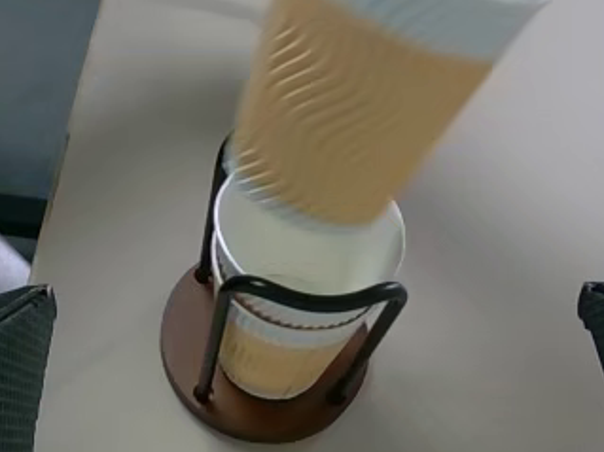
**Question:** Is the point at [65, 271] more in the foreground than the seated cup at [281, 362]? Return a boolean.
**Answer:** False

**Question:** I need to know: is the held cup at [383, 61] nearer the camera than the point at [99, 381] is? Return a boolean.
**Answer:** True

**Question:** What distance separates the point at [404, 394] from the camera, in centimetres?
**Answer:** It's 37.0 centimetres away.

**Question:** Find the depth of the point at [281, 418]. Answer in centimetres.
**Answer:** 34.7 centimetres from the camera.

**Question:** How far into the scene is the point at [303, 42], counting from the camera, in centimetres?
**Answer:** The point at [303, 42] sits about 19.2 centimetres away.

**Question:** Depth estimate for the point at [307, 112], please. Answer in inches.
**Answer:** Around 8.0 inches.

